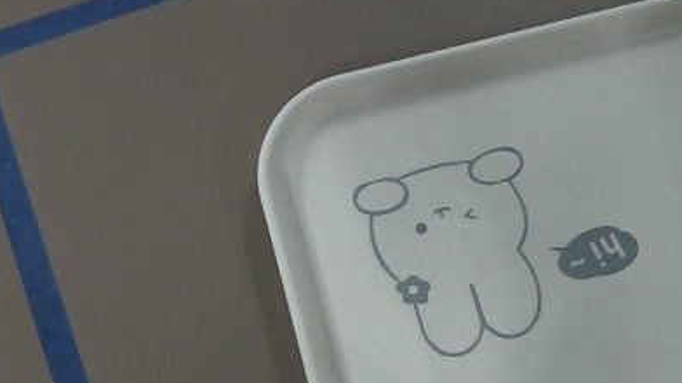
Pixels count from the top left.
If the photo were rotated 180 degrees, which side would the dark oval speech bubble end up on, left or right?
(1) right
(2) left
-> 2
Which way should the dark oval speech bubble slide to reach the farther side edge of the photo, left or right?
(1) left
(2) right
-> 1
